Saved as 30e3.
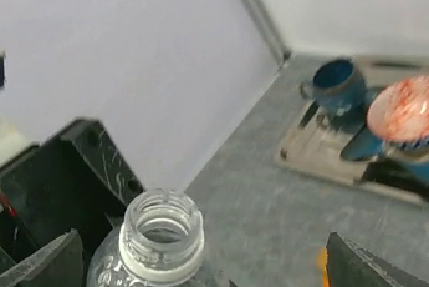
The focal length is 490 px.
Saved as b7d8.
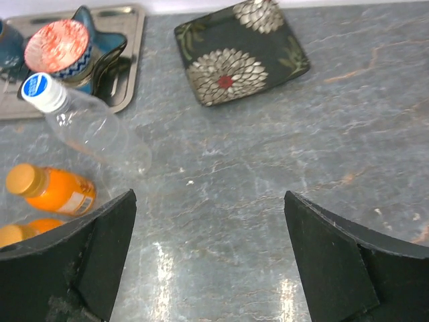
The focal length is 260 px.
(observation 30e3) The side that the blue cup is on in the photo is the right.
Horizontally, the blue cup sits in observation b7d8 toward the left.
